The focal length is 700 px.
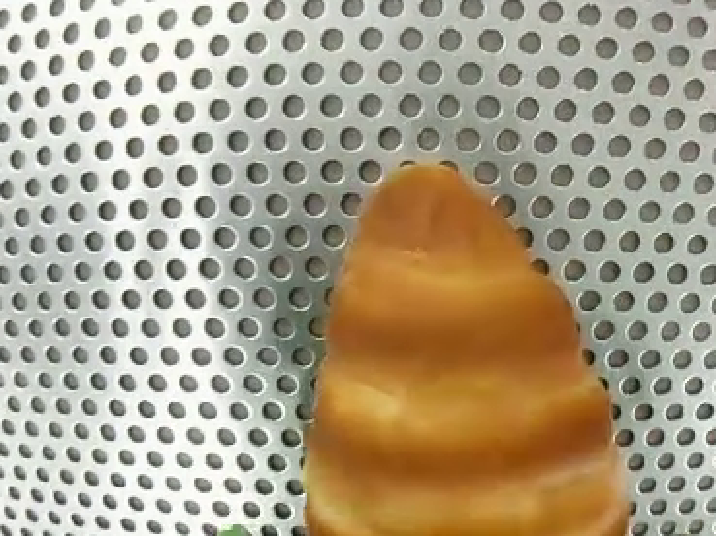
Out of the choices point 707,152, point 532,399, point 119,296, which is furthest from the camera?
point 119,296

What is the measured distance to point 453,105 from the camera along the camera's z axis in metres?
0.15

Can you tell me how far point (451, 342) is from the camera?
4.78 inches

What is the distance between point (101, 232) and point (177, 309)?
0.085ft

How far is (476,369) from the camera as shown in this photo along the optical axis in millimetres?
121

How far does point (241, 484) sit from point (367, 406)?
64 mm

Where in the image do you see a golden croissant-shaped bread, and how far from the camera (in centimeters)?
[460, 453], 11.9 centimeters

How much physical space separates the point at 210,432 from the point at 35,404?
50 millimetres

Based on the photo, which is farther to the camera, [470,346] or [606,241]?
[606,241]

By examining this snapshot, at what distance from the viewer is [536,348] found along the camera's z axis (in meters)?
0.12

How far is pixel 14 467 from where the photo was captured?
0.18 metres

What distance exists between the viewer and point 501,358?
4.77 inches

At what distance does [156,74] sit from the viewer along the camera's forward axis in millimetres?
149

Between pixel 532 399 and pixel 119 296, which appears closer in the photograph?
pixel 532 399

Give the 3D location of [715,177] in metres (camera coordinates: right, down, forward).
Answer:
(0.078, -0.022, 0.142)

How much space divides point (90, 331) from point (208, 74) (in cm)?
6.8

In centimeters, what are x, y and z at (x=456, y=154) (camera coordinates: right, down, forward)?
(2.0, -2.4, 14.7)

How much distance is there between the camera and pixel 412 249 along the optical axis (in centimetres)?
12.6

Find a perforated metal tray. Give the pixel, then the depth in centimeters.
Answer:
(70, 164), 15.6 centimeters
